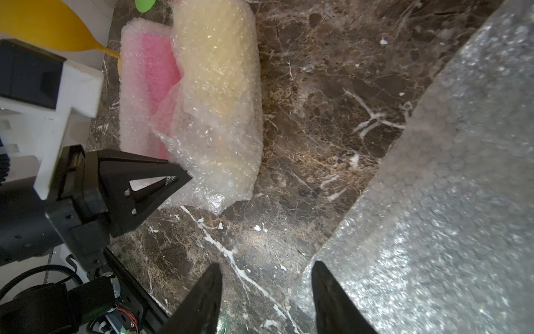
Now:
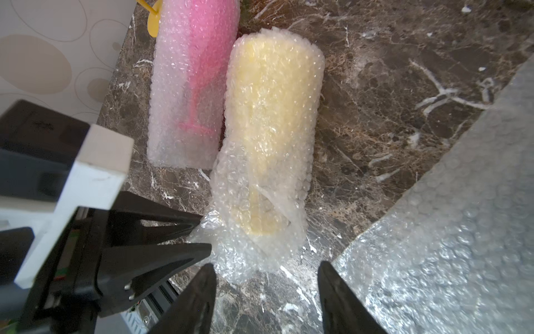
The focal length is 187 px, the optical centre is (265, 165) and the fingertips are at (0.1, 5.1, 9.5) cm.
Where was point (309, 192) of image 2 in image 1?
[274, 215]
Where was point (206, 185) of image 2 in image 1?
[186, 217]
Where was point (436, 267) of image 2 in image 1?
[381, 275]
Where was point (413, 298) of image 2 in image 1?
[366, 305]
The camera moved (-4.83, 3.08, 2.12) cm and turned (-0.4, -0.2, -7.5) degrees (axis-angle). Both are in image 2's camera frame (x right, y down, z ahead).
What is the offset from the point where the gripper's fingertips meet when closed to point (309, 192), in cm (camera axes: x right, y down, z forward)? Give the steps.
Same point in image 1: (274, 215)
Lens distortion: small
Corrected for the turn = (274, 215) rotated by (0.4, 0.2, 7.5) degrees = (268, 214)
Disparity in x = 268 - 309 = -41 px
Pixels from centre = 268 - 265 = 3 px
Depth = (focal length × move right - pixels from centre × move ahead) / disparity = (187 × (-4.83) - 3 × 2.12) / (-41) = (-903.21 - 6.36) / (-41) = -909.57 / (-41) = 22.2 cm
Right of the camera ≈ 5.2 cm
Down from the camera ≈ 2.9 cm
From the fingertips = (right, down, depth) - fingertips = (5.2, 2.9, 22.2) - (0.1, 5.1, 9.5) = (5.1, -2.2, 12.7) cm
If I closed now, would that point be between the fingertips? no
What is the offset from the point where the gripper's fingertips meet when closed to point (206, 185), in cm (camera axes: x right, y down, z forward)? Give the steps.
Same point in image 1: (186, 217)
Lens distortion: small
Corrected for the turn = (186, 217) rotated by (0.4, 0.2, 7.5) degrees = (181, 205)
Disparity in x = 181 - 206 = -25 px
Pixels from centre = 181 - 265 = -84 px
Depth = (focal length × move right - pixels from centre × move ahead) / disparity = (187 × (-4.83) - (-84) × 2.12) / (-25) = (-903.21 - (-178.08)) / (-25) = -725.13 / (-25) = 29.0 cm
Right of the camera ≈ -9.2 cm
Down from the camera ≈ 2.9 cm
From the fingertips = (right, down, depth) - fingertips = (-9.2, 2.9, 29.0) - (0.1, 5.1, 9.5) = (-9.3, -2.2, 19.5) cm
If I closed now, would that point be between the fingertips? no
